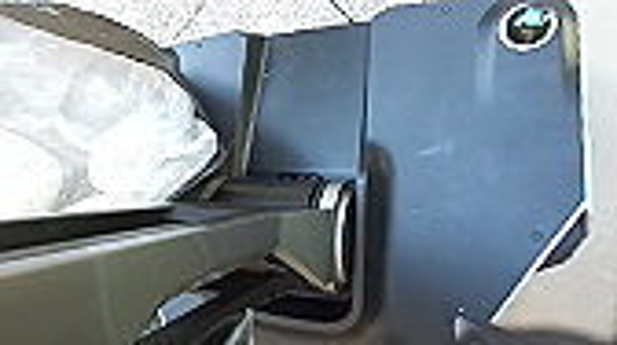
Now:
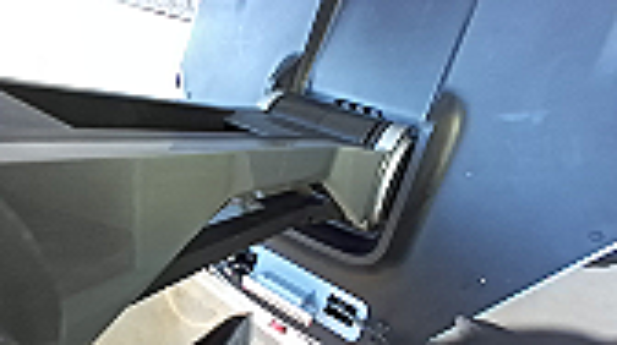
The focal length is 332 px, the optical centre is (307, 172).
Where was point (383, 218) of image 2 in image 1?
[348, 275]
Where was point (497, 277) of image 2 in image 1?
[472, 302]
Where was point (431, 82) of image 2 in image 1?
[354, 140]
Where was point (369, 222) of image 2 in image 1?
[335, 283]
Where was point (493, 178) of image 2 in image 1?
[434, 208]
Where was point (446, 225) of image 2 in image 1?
[409, 265]
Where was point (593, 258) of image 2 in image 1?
[543, 257]
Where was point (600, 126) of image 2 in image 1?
[501, 141]
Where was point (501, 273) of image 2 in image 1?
[474, 297]
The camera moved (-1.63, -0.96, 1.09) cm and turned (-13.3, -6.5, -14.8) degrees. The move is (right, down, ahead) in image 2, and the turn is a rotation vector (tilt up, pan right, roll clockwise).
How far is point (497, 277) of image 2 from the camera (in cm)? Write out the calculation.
Match in image 1: (472, 302)
Lens distortion: small
Corrected for the turn = (472, 302) rotated by (13.3, 6.5, 14.8) degrees = (477, 266)
Disparity in x = 477 - 497 = -20 px
Pixels from centre = 477 - 307 = 170 px
Depth = (focal length * move right - pixels from centre * move ahead) / disparity = (332 * (-1.63) - 170 * 1.09) / (-20) = (-541.16 - 185.3) / (-20) = -726.46 / (-20) = 36.3 cm
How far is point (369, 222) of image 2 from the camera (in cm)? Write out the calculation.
Match in image 1: (335, 283)
Lens distortion: small
Corrected for the turn = (335, 283) rotated by (13.3, 6.5, 14.8) degrees = (352, 212)
Disparity in x = 352 - 369 = -17 px
Pixels from centre = 352 - 307 = 45 px
Depth = (focal length * move right - pixels from centre * move ahead) / disparity = (332 * (-1.63) - 45 * 1.09) / (-17) = (-541.16 - 49.05) / (-17) = -590.21 / (-17) = 34.7 cm
